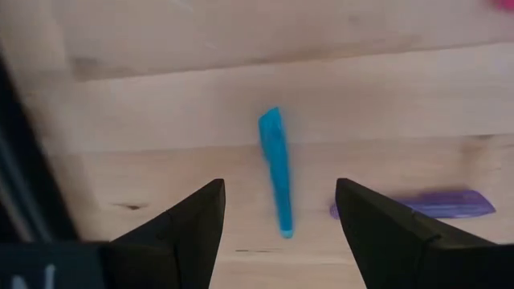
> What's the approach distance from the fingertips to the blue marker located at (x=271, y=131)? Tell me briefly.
4.9 cm forward.
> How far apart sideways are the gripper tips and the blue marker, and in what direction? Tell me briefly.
0.3 cm to the left, more or less.
